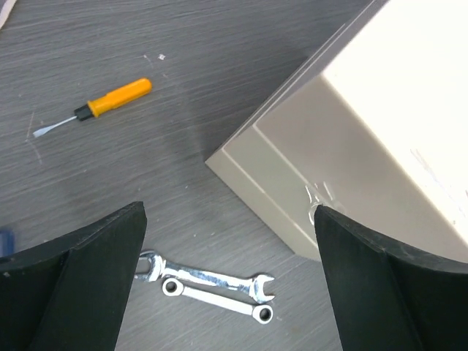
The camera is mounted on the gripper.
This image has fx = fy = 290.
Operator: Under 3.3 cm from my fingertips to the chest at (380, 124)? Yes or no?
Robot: No
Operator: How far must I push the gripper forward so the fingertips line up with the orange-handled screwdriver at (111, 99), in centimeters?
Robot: About 18.1 cm along the axis.
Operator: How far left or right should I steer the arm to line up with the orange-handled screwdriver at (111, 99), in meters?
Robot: Something like 0.132 m to the left.
